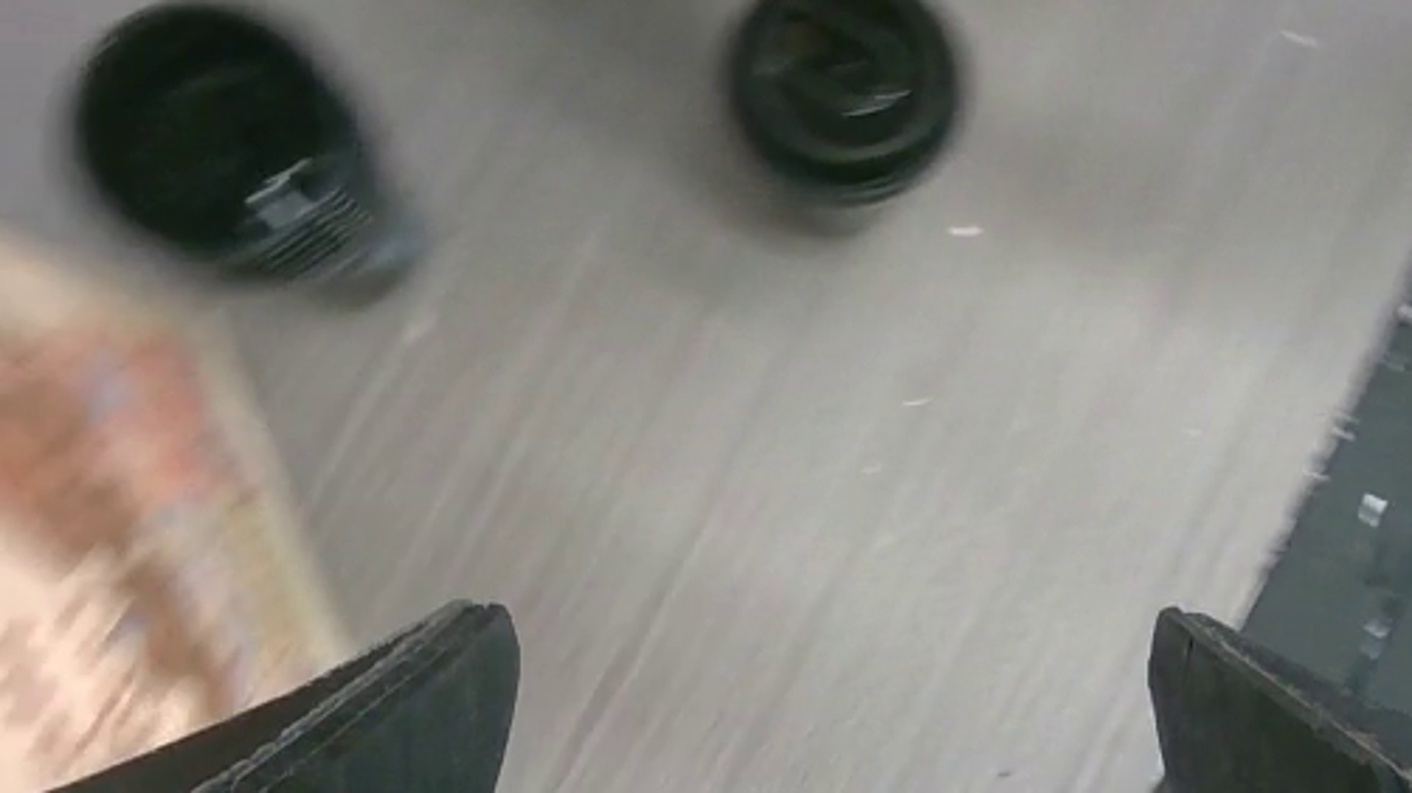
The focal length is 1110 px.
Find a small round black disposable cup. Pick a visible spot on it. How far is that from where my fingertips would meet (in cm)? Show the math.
Where the fingertips would meet: pixel (830, 625), depth ≈ 14.9 cm
Small round black disposable cup: pixel (217, 139), depth ≈ 41.0 cm
Forward = object depth - fingertip depth = 41.0 - 14.9 = 26.1 cm
Right of the fingertips ≈ -23.5 cm
Down from the fingertips ≈ -15.0 cm
Total distance = √(forward² + right² + down²) = √(26.1² + (-23.5)² + (-15.0)²) = 38.2 cm
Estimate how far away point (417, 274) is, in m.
0.478
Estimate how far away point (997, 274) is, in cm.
49.5
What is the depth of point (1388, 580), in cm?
49.5
